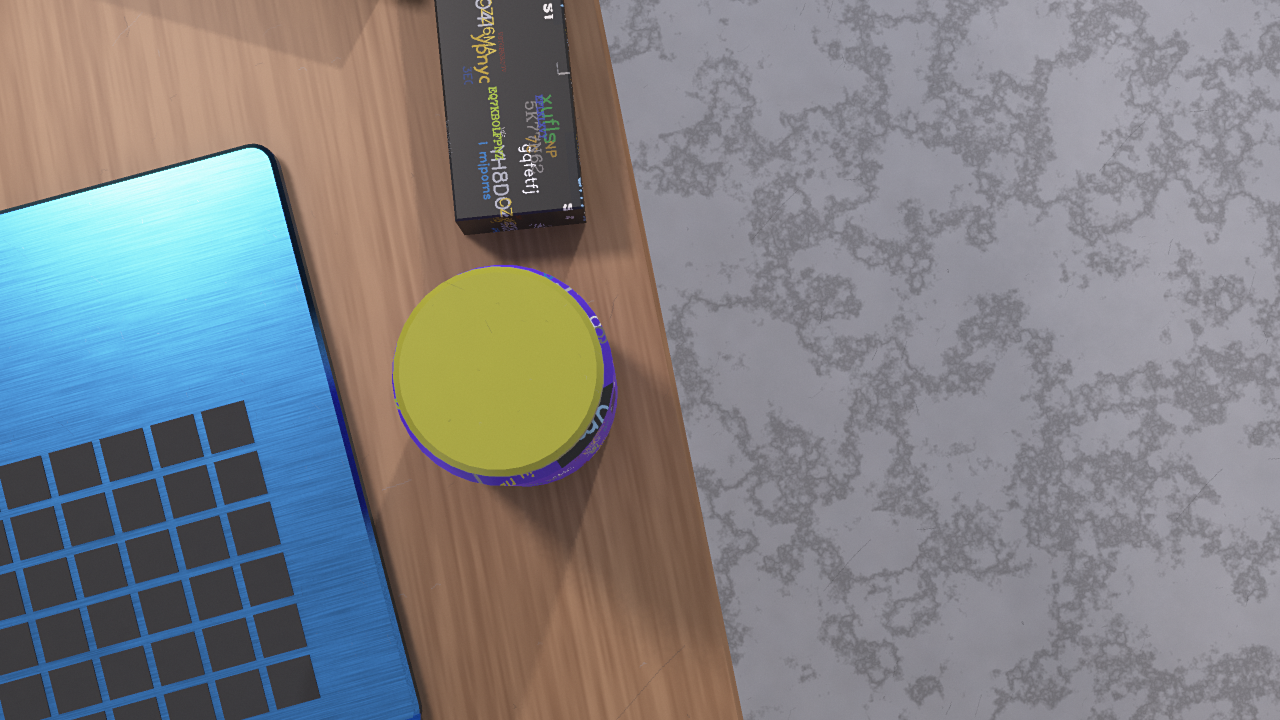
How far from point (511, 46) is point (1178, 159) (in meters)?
0.99

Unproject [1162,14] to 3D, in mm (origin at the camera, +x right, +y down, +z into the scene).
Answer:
(433, -286, 1520)

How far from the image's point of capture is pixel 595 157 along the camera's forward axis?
685 millimetres

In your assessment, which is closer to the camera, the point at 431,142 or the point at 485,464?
the point at 485,464

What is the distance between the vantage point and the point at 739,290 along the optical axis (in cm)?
150.3

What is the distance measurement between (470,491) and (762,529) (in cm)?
83.3

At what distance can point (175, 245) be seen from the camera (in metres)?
0.67

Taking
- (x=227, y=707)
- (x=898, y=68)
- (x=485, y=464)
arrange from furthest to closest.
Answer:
(x=898, y=68) > (x=227, y=707) > (x=485, y=464)

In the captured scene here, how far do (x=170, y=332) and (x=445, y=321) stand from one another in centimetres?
16.8

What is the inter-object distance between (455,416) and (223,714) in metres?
0.19

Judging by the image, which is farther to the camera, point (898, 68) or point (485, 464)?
point (898, 68)

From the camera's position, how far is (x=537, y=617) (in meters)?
0.67

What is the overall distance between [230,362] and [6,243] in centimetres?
9.3

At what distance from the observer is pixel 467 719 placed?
67.1 cm

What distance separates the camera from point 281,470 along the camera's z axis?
2.182 feet

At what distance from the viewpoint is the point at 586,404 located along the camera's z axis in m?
0.54

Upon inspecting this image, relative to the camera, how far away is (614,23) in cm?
151.9

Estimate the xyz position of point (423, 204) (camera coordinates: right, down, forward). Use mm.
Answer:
(-81, -58, 684)

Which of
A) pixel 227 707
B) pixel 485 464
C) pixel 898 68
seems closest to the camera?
pixel 485 464

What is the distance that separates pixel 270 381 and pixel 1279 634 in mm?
1066

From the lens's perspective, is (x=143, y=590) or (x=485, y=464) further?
(x=143, y=590)

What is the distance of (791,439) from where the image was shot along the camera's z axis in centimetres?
149.4

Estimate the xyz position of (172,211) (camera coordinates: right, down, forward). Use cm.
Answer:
(-17.1, -5.4, 67.2)
